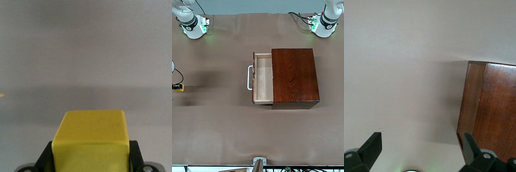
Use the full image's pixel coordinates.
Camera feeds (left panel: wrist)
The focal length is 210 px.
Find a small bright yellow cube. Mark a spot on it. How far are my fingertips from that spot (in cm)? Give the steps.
Where the fingertips would meet: at (93, 150), depth ≈ 16.4 cm
Small bright yellow cube: at (90, 151), depth ≈ 13.1 cm
Ahead = object depth − fingertip depth = 13.1 − 16.4 = -3.3 cm
Right of the fingertips ≈ 0.1 cm
Down from the fingertips ≈ -1.1 cm
Distance = √(ahead² + right² + down²) = √((-3.3)² + 0.1² + (-1.1)²) = 3.5 cm
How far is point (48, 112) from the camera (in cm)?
25.0
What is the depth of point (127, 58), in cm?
22.1
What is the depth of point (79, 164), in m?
0.13
